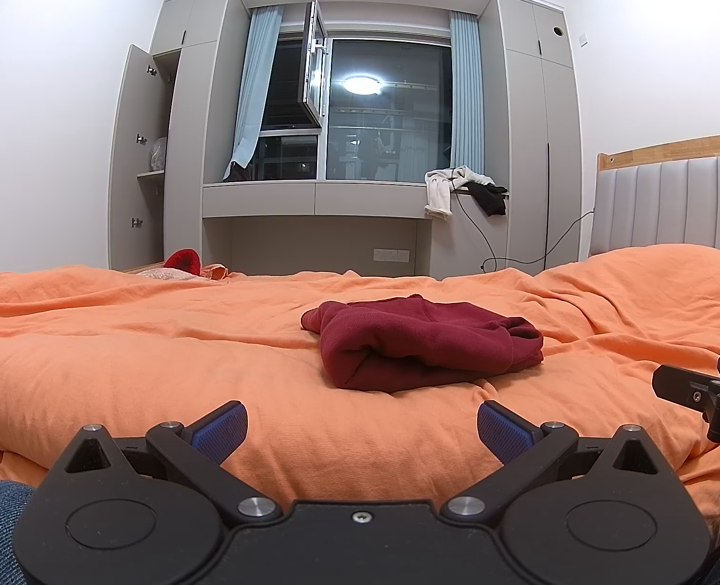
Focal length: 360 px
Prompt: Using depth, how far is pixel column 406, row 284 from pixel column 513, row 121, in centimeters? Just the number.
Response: 169.3

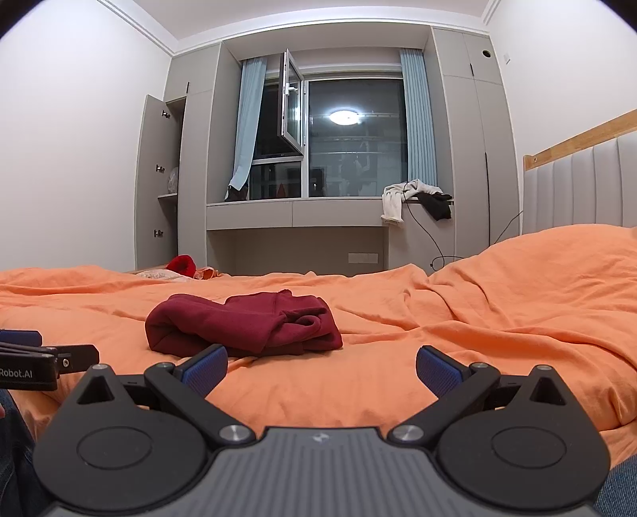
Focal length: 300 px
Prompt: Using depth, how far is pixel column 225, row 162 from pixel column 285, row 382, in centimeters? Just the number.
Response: 240.8

